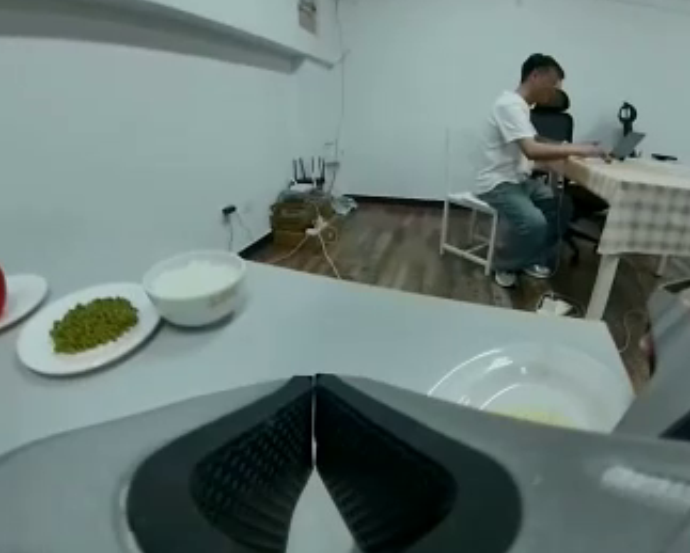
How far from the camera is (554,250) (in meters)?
1.721

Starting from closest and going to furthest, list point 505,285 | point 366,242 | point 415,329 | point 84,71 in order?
point 415,329
point 84,71
point 505,285
point 366,242

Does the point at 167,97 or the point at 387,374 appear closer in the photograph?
the point at 387,374

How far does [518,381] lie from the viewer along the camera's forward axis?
238mm

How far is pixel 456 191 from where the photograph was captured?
7.060ft

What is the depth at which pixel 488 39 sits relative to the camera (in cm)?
231.2

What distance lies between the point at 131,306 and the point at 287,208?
6.853 ft

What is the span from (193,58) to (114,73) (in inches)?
19.76

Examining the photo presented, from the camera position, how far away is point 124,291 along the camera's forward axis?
1.064 ft

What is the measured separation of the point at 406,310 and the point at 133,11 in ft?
5.215

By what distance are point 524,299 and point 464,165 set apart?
955 mm

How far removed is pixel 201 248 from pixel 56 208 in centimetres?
86.4

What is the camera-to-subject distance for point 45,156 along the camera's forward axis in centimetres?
80.8

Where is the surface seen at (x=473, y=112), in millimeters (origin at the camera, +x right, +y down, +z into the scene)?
(1217, -1480, 2657)

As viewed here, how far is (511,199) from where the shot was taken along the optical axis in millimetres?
1632

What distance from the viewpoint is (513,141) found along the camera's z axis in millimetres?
1595

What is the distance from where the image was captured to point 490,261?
75.98 inches

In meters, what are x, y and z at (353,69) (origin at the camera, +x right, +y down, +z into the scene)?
(0.113, -2.000, 2.739)

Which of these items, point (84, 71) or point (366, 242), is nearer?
point (84, 71)

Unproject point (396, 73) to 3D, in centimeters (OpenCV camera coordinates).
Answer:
(51.7, -188.7, 265.9)

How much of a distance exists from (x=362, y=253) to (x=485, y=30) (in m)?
2.303

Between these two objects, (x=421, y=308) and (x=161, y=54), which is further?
(x=161, y=54)

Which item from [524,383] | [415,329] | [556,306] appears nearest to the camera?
[524,383]
